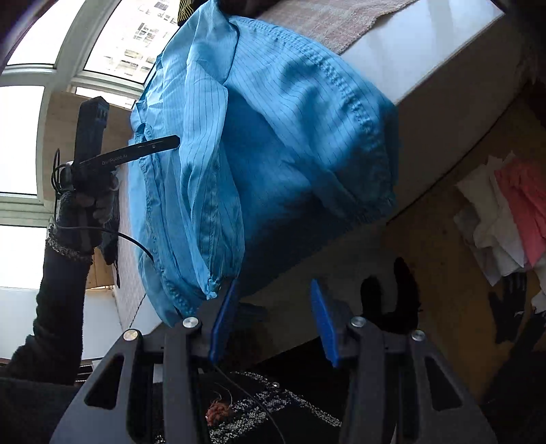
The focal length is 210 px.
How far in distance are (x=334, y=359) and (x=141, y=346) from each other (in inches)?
2.75

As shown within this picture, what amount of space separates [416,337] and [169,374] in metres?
0.085

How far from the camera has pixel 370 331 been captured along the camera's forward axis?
2.54 inches

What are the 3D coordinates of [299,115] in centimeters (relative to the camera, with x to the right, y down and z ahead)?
(1.5, -6.6, 11.2)

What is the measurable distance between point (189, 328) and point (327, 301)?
59mm

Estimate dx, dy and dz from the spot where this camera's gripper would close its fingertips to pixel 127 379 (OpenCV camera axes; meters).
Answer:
(-0.044, 0.008, -0.091)

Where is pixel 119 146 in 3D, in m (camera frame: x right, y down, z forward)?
(-0.607, -0.320, 0.616)

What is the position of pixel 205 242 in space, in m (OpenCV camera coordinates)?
(-0.041, 0.009, 0.120)

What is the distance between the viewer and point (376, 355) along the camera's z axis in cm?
5.3

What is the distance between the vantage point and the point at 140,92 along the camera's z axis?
55.8 centimetres

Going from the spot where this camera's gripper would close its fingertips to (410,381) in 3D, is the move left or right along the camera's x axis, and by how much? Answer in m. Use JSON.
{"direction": "right", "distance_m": 0.043}

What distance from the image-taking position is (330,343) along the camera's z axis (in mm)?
67

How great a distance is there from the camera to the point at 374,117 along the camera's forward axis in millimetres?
98

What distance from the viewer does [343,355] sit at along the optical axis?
0.059 metres

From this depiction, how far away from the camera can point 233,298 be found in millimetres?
98

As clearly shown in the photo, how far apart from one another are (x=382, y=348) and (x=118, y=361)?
0.090 meters

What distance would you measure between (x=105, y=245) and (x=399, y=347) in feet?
2.616

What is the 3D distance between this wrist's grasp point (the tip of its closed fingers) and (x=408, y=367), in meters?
0.093

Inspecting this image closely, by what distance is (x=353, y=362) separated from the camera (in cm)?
5.8

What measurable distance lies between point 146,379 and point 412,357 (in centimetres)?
9.4

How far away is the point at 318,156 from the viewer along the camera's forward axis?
4.56 inches
